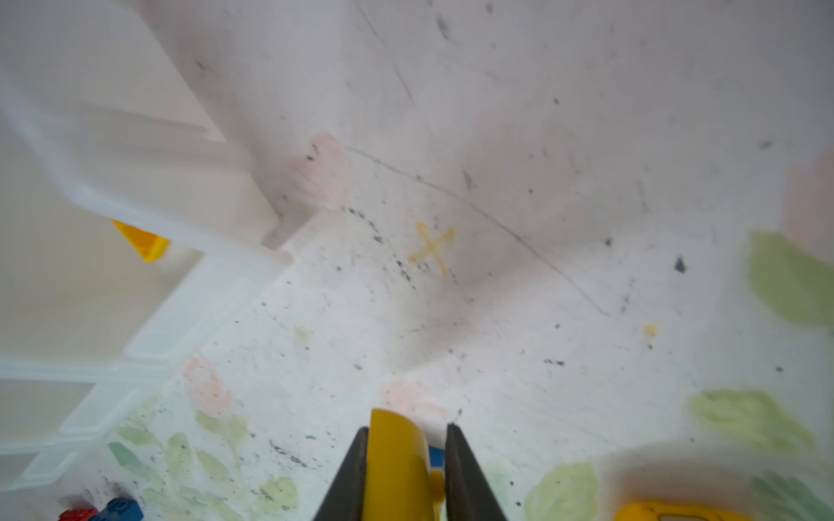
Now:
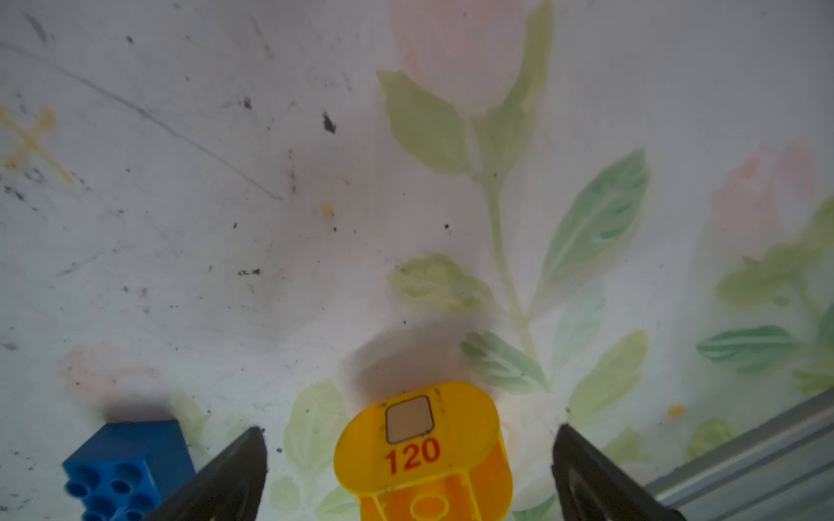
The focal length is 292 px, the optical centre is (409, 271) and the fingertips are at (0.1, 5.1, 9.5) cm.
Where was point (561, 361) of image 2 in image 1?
out of view
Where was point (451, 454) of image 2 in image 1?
out of view
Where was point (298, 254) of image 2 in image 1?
[605, 358]
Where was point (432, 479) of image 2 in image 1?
out of view
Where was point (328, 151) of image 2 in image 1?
[670, 286]
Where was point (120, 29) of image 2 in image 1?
[525, 184]
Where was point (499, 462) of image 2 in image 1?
out of view
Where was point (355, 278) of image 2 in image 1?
[654, 390]
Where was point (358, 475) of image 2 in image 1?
out of view
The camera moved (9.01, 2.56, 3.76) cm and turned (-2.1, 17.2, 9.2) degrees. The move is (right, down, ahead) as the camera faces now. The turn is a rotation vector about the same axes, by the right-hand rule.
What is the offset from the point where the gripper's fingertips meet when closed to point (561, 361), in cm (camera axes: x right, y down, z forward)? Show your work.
Same point in image 1: out of view, so can't triangulate
Estimated depth ≈ 13.1 cm
Right of the camera ≈ 6.8 cm
Down from the camera ≈ 3.8 cm
Offset = (right, down, depth) − fingertips = (6.8, 3.8, 13.1) − (0.1, 5.1, 9.5) = (6.7, -1.3, 3.6) cm
Is that point where the fingertips would close? no
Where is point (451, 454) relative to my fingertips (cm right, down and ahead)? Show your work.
Same point in image 1: out of view, so can't triangulate
Estimated depth ≈ 9.8 cm
Right of the camera ≈ 1.4 cm
Down from the camera ≈ 5.7 cm
Offset = (right, down, depth) − fingertips = (1.4, 5.7, 9.8) − (0.1, 5.1, 9.5) = (1.3, 0.6, 0.3) cm
Is that point where the fingertips would close? yes
